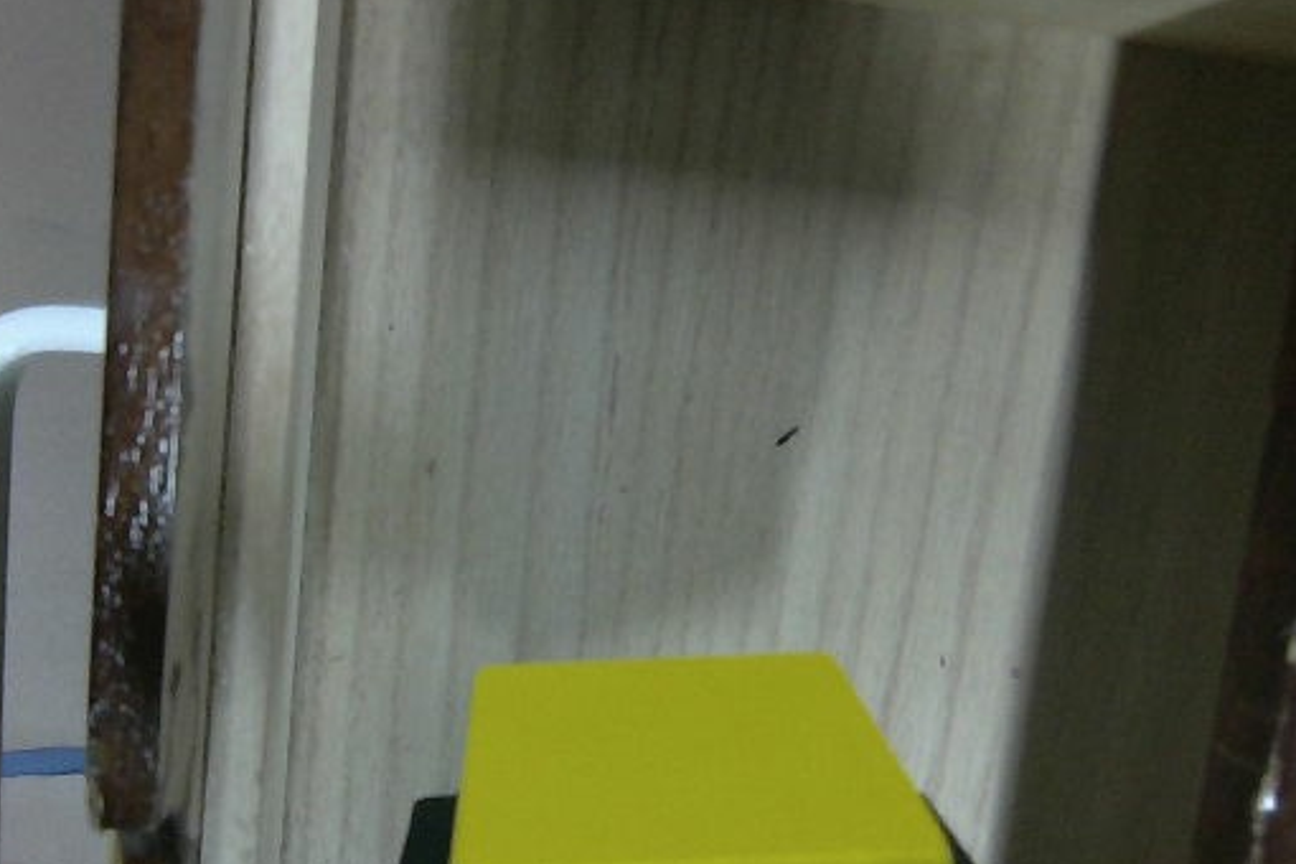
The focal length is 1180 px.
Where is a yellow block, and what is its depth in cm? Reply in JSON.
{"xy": [700, 850], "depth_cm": 11.9}
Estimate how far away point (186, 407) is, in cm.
15.1
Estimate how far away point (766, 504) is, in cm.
23.4
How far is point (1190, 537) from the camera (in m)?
0.25
